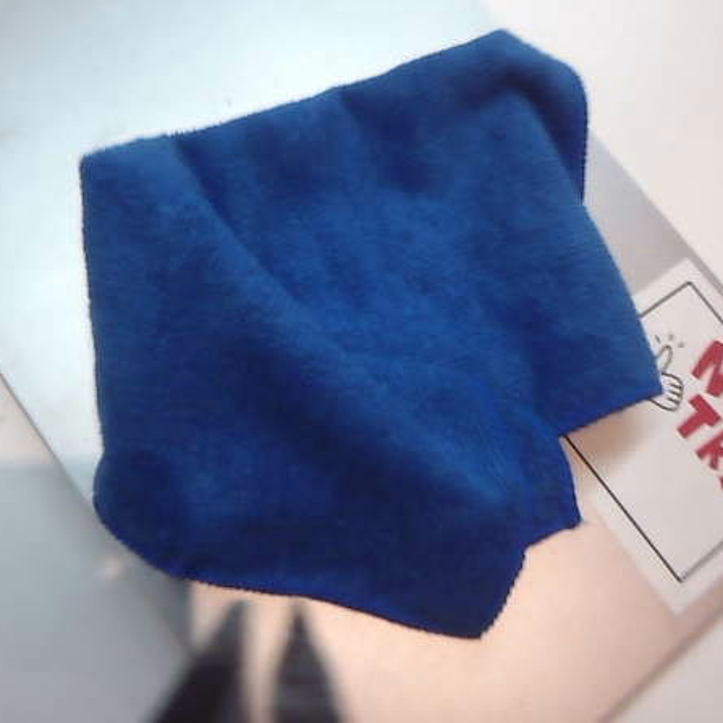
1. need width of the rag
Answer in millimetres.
Approximately 171 millimetres
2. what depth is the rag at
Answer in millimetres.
Approximately 195 millimetres
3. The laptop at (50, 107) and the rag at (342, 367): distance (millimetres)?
Approximately 156 millimetres
